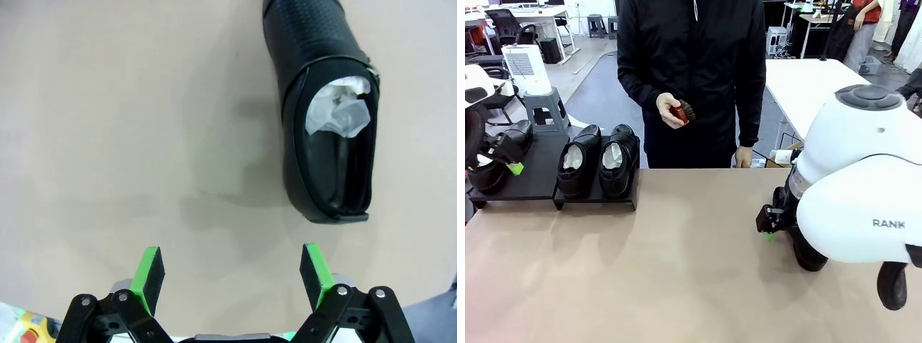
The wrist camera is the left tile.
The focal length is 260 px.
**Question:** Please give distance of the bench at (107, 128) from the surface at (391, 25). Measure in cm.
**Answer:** About 34.9 centimeters.

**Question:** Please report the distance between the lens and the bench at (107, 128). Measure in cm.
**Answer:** About 24.8 centimeters.

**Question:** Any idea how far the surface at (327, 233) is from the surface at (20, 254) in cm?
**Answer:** About 40.9 centimeters.

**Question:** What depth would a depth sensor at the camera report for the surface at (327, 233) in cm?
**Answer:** About 27.3 centimeters.

